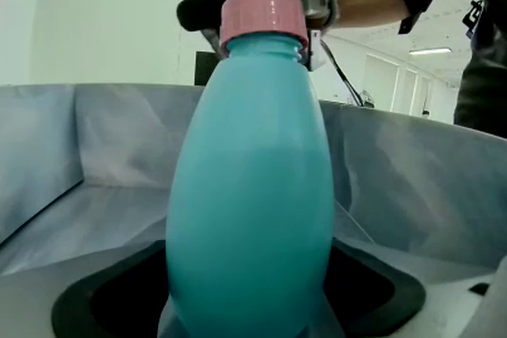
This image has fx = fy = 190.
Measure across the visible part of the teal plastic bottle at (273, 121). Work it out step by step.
Real span ≈ 5.1 cm
Edges: (191, 121), (323, 121)
Span in pixels = 323 − 191 = 132 px
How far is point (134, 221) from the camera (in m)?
0.173
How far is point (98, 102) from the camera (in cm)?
19.4
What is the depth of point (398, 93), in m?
3.623
